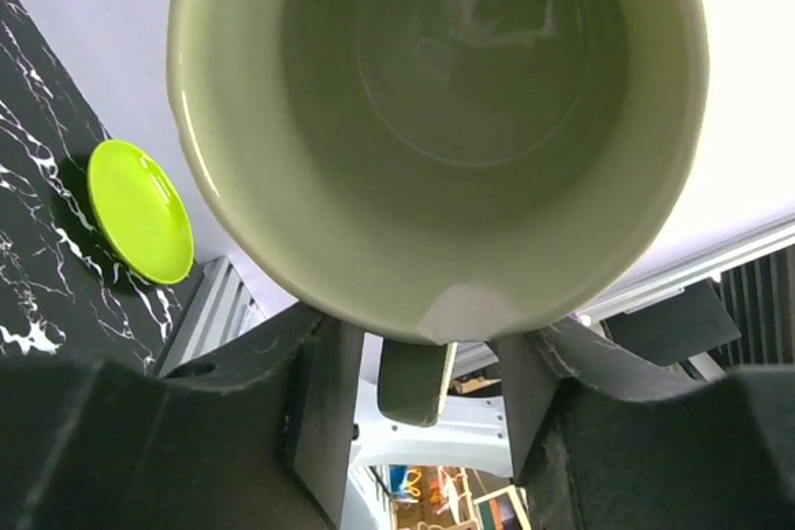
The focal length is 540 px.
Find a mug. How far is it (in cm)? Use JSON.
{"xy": [437, 74], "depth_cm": 14.0}
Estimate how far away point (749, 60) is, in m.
0.698
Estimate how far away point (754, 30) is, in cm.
68.1
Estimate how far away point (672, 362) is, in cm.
94.4
